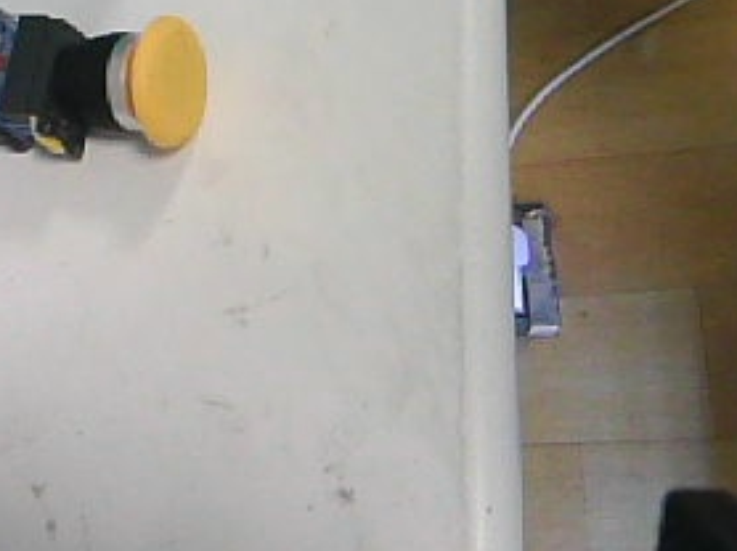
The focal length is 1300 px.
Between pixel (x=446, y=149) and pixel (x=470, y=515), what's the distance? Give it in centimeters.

around 9.2 cm

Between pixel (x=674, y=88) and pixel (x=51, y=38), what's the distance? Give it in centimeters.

around 93.5 cm

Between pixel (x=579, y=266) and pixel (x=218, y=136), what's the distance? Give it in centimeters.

around 85.6 cm

